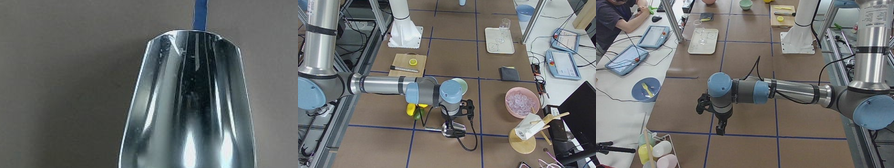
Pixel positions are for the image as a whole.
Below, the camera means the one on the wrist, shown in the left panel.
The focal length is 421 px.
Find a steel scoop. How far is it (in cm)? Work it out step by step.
Pixel: (189, 136)
Opposite edges: (119, 156), (254, 156)
Apparent span = 254 - 119 = 135 px
True span: about 10.1 cm
Depth = focal length * true span / apparent span = 421 * 10.1 / 135 = 31.5 cm
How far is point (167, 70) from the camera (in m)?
0.32
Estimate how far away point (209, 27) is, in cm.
33.9
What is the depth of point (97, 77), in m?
0.34
